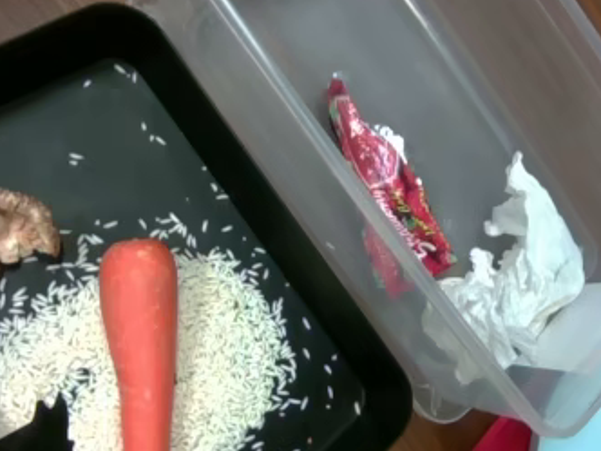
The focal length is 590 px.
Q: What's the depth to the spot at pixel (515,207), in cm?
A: 34.7 centimetres
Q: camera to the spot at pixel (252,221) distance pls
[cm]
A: 33.7 centimetres
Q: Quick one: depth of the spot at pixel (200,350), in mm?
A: 318 millimetres
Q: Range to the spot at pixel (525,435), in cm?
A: 37.0 centimetres
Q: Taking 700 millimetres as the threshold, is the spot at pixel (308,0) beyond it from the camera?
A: no
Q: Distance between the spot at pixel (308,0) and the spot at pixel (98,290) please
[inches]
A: 8.9 inches
